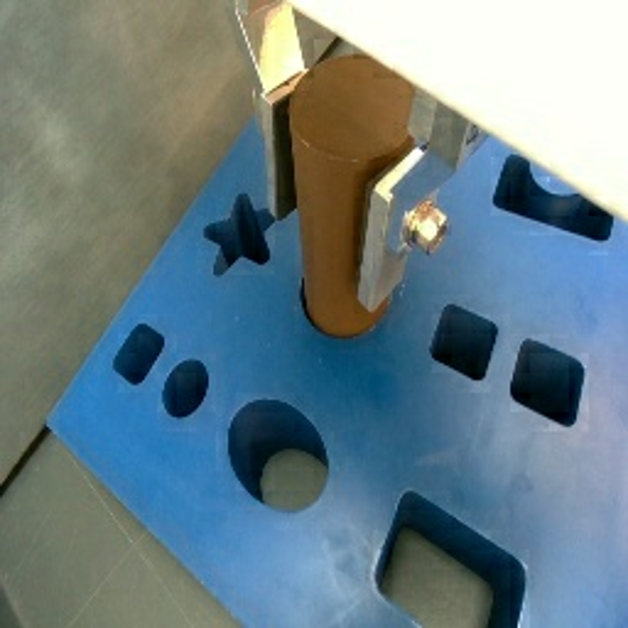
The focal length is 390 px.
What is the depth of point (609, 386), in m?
0.14
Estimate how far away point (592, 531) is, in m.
0.13
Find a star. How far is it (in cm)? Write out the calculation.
Position in the image: (239, 236)
Opposite edges: (210, 239), (270, 224)
Size in pixels = √((270 - 210)² + (239 - 224)²) = 62 px
Real size ≈ 3.6 cm
Depth = focal length · real size / size in pixels = 390 · 3.6 / 62 = 22.6 cm
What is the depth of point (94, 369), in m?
0.19
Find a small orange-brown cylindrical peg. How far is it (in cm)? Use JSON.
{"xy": [349, 116], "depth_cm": 12.8}
